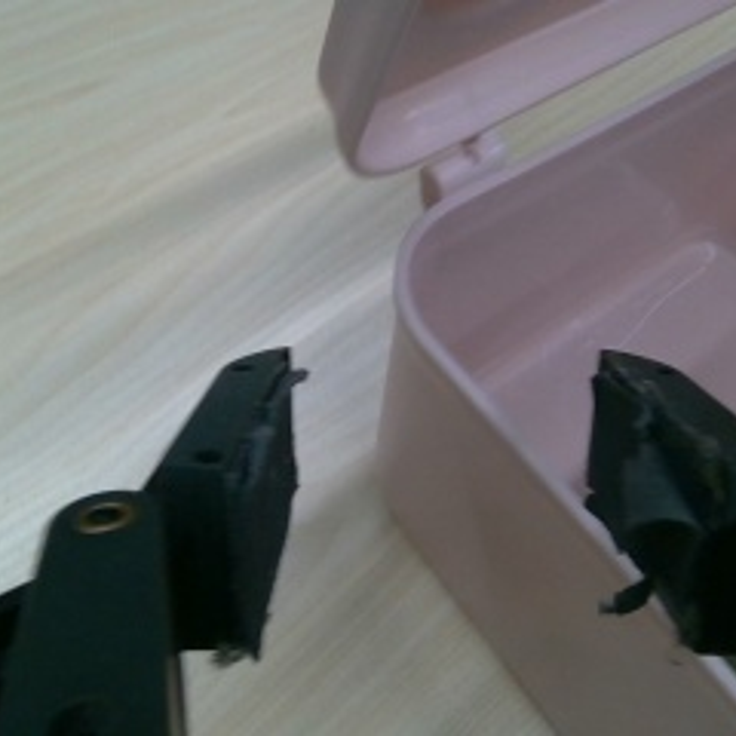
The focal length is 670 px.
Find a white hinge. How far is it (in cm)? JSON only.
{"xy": [473, 161], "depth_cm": 15.9}
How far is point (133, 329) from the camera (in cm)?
26.7
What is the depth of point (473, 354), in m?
0.259
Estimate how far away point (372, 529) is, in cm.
23.8
